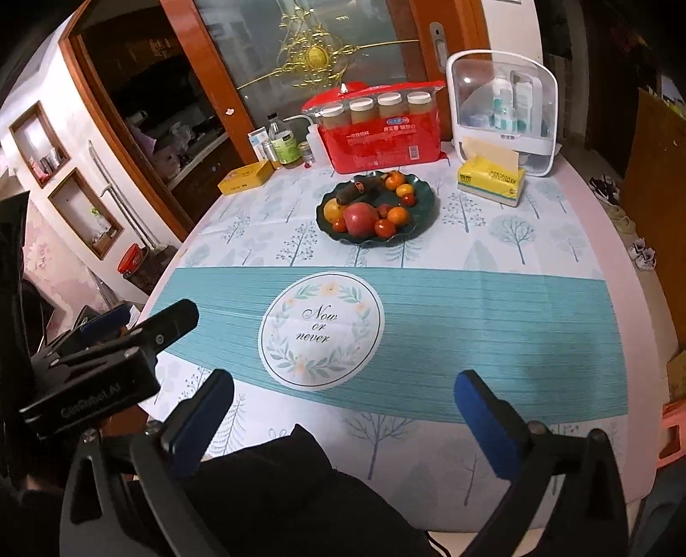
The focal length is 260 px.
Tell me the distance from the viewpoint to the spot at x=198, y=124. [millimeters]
Roughly 1680 mm.
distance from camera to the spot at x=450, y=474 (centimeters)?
Depth: 22.6 cm.
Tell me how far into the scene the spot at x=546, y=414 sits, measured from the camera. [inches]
Depth: 8.8 in.
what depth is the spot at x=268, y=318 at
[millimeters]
It's roughly 429 mm from the lens.
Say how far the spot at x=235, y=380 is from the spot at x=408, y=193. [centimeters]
Looks like 46.7 cm.
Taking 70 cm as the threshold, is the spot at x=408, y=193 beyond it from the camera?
no
